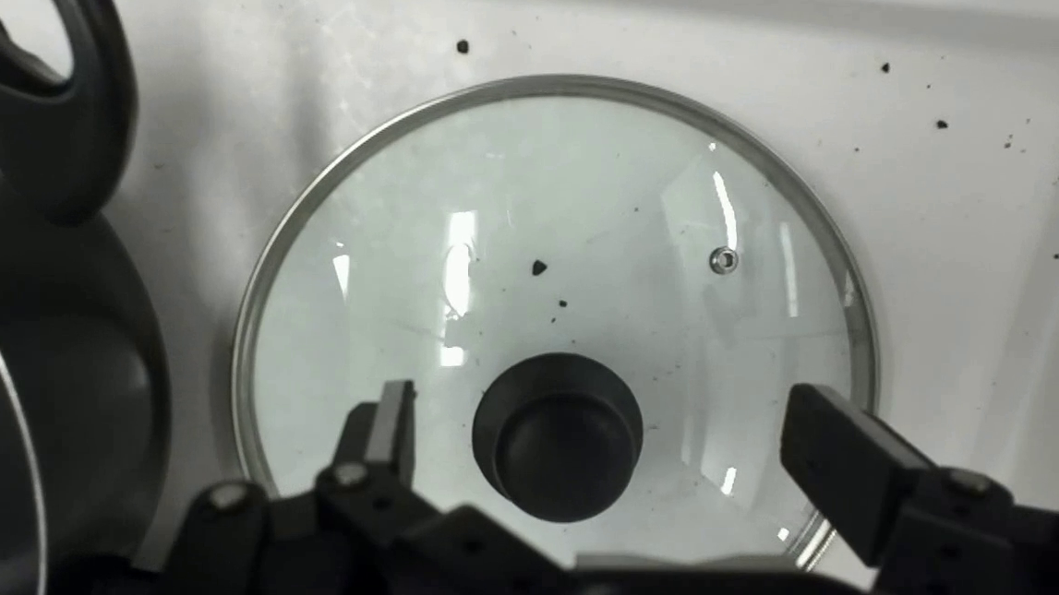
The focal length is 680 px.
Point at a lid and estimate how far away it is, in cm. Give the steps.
Position in the image: (560, 253)
Endpoints: (270, 242), (874, 390)
Size in the image = sqrt((874 - 270)^2 + (390 - 242)^2) = 622 px
Actual size ≈ 23.4 cm
Depth = focal length * actual size / size in the image = 680 * 23.4 / 622 = 25.6 cm
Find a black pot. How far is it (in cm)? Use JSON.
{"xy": [22, 375], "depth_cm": 18.6}
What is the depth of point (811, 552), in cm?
27.0
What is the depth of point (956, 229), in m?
0.237
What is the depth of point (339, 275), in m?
0.262
